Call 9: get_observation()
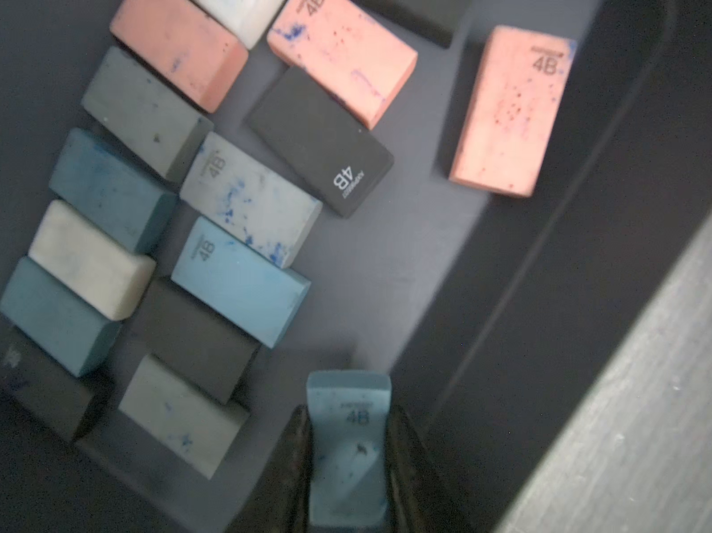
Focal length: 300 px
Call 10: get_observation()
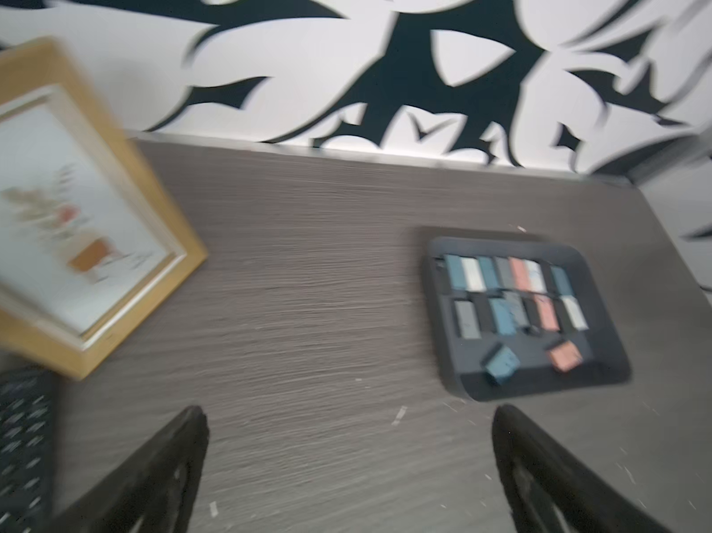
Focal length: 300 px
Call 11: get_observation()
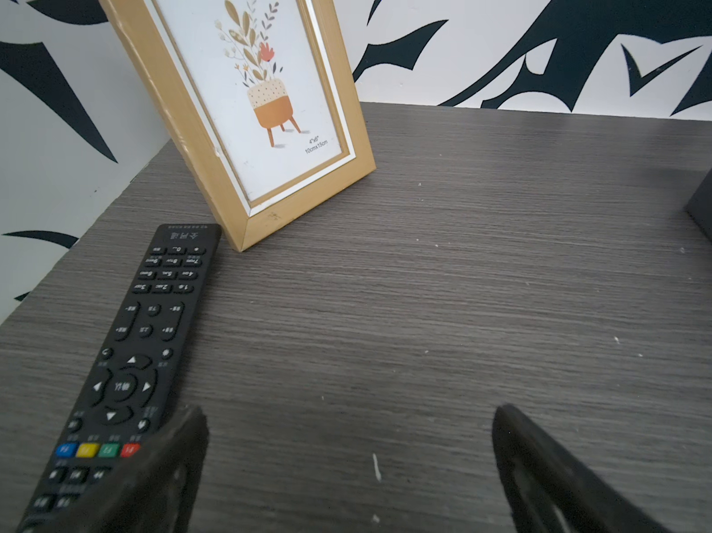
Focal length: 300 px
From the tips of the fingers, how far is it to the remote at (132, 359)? Approx. 12.8 centimeters
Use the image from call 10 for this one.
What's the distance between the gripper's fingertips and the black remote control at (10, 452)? Approx. 28.9 centimeters
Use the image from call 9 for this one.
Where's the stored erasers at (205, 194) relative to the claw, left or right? Left
